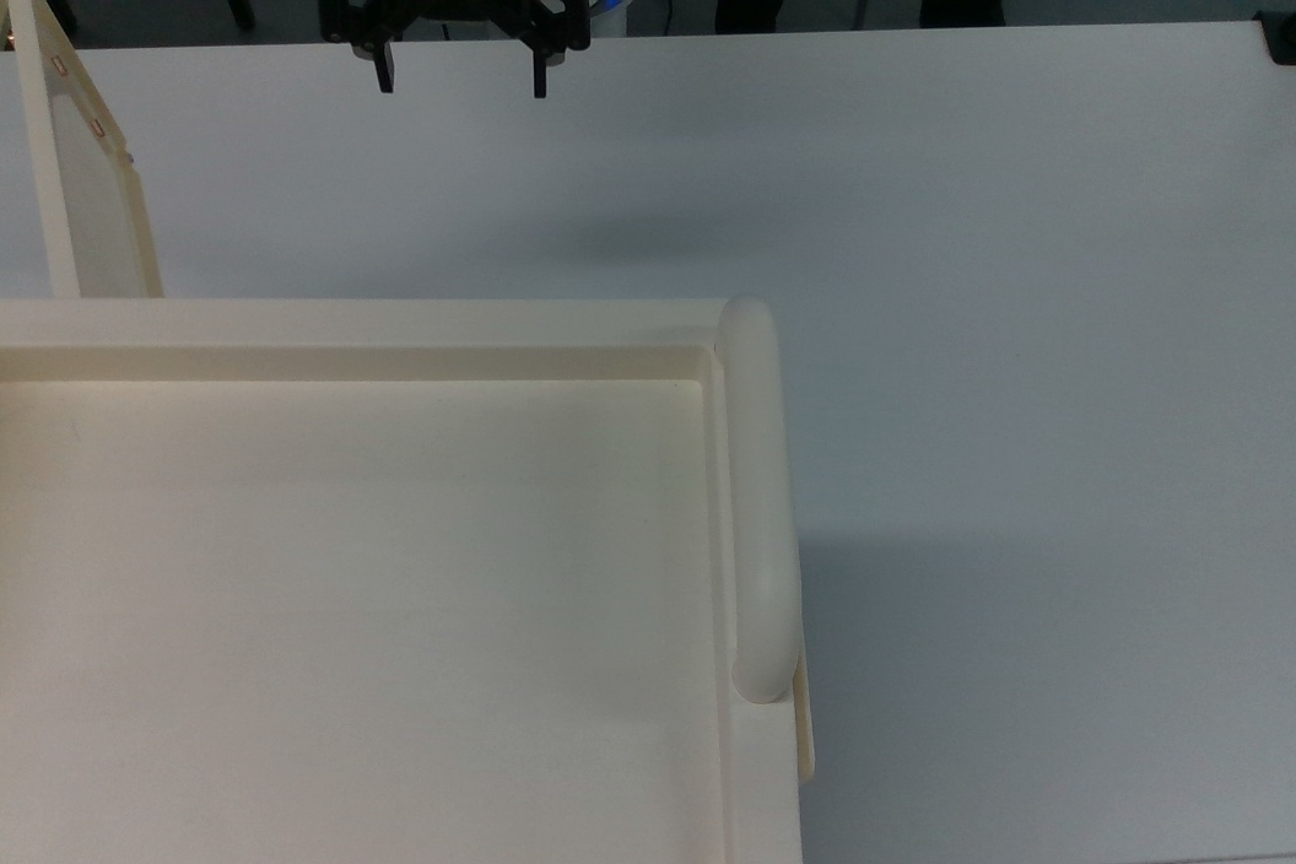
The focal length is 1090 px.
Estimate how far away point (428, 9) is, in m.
0.60
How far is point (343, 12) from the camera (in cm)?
60.9
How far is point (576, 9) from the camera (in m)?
0.61
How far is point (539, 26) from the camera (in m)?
0.64
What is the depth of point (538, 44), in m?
0.64
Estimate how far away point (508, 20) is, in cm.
61.0
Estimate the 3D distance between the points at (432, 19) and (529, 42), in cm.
5.6
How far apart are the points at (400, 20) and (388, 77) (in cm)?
5.8
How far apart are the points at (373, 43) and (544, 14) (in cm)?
10.0
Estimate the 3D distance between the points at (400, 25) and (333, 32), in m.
0.04
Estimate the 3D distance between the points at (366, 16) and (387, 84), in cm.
4.4
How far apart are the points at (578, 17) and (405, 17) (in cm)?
9.6
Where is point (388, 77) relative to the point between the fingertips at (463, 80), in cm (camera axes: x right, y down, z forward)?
-4.2, 0.4, -1.7
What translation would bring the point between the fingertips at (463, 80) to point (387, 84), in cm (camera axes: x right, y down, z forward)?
-4.4, 0.7, -1.6
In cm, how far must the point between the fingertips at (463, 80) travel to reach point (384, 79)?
4.8
